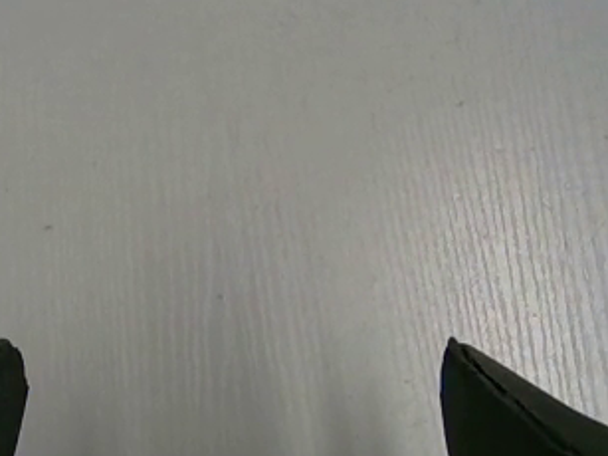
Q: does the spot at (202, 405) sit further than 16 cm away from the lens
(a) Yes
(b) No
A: (a) Yes
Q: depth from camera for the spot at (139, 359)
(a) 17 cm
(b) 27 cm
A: (b) 27 cm
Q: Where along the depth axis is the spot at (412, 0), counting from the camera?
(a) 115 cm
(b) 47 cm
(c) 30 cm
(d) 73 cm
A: (c) 30 cm
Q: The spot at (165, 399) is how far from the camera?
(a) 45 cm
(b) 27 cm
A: (b) 27 cm
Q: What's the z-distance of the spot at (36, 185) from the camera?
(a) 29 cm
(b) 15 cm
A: (a) 29 cm
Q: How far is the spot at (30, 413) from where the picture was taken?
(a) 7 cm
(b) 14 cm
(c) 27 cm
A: (c) 27 cm
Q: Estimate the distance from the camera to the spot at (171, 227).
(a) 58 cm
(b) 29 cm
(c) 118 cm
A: (b) 29 cm
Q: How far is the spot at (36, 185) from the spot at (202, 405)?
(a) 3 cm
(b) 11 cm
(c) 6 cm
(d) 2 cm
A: (b) 11 cm
